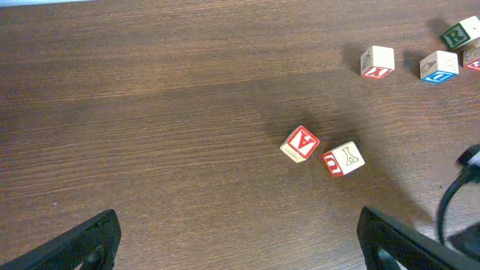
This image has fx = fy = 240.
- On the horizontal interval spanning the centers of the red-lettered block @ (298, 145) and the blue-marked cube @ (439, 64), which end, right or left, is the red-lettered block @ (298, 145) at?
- left
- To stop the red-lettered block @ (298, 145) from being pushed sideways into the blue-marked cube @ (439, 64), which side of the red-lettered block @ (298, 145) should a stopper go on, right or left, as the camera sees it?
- right
